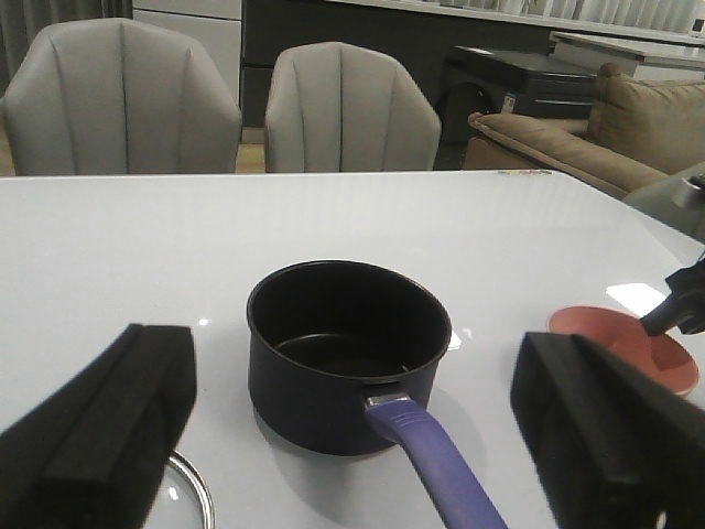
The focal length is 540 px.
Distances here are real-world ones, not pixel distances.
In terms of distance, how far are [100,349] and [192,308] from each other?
0.324 feet

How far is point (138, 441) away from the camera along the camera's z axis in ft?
0.27

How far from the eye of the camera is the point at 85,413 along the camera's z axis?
0.08 meters

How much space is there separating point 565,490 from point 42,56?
1.32 m

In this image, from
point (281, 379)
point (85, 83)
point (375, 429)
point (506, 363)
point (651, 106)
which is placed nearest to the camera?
point (375, 429)

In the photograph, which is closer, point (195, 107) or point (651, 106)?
point (195, 107)

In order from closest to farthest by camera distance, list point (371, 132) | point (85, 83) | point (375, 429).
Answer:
point (375, 429) → point (85, 83) → point (371, 132)

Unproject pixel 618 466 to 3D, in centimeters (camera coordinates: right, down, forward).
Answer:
(3.6, 3.1, 7.5)

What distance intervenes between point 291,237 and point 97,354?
31.3cm

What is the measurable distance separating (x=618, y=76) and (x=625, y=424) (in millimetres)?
2011

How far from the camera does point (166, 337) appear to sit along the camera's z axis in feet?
0.33

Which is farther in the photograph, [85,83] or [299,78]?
[299,78]

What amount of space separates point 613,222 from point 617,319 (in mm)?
451

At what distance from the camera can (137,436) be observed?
80 mm

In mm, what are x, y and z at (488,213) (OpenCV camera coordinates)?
(229, -45, 916)

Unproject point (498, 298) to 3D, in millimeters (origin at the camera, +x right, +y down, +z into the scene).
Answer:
(180, 72, 672)

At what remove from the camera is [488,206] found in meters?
0.94

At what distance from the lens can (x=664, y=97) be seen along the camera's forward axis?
181.0 centimetres

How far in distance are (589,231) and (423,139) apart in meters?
0.61

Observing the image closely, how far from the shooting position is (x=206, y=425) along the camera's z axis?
0.43 m

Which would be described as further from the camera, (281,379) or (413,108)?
(413,108)

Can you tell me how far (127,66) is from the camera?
1250 millimetres

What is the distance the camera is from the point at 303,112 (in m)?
1.37
